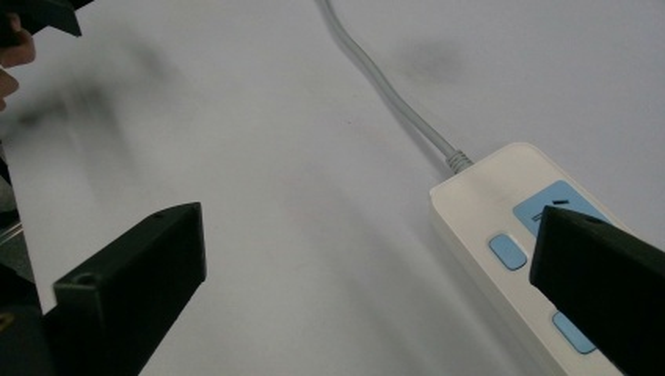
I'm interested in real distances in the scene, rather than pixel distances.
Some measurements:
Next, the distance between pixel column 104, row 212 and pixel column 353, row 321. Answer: 22.1cm
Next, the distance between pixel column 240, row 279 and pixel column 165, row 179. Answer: 11.6cm
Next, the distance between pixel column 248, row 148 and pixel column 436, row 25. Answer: 19.3cm
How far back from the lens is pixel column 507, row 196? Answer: 18.2cm
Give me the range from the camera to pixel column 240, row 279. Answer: 22.1cm
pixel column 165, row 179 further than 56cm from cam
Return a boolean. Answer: False
